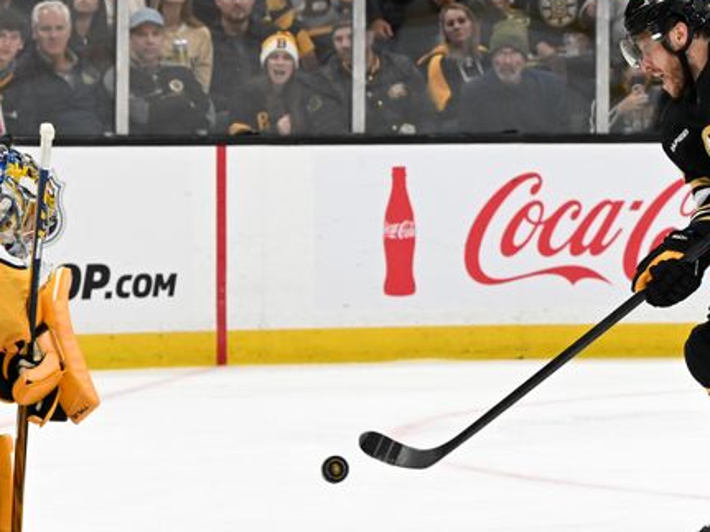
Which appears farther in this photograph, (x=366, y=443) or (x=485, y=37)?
(x=485, y=37)

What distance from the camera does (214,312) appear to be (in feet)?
53.6

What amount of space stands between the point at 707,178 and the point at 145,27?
8.59m

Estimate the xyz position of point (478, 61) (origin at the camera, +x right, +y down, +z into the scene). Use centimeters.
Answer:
(49, -81, 1810)

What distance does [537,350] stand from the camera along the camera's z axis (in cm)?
1687

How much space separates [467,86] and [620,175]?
4.08 feet

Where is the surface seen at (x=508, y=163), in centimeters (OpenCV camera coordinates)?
(56, -38, 1677)

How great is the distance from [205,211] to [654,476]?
17.3 feet

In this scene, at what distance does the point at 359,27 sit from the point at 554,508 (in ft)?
25.3

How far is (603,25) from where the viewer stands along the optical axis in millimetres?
17995

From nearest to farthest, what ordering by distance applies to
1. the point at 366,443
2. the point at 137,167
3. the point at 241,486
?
the point at 366,443 → the point at 241,486 → the point at 137,167

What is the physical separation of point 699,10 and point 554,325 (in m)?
8.26

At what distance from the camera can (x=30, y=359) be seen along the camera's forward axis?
7897mm

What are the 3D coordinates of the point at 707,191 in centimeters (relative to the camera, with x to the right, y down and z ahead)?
(70, -15, 903)

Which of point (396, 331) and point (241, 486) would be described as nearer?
point (241, 486)

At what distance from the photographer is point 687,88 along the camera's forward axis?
881cm

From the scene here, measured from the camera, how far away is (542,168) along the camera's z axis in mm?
16821

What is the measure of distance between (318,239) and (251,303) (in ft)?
1.18

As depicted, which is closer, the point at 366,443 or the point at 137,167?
the point at 366,443

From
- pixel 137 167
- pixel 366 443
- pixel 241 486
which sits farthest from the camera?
pixel 137 167

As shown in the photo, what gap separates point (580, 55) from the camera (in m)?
18.1

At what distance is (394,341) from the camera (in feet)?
54.8

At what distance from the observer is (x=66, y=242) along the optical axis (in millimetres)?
15794
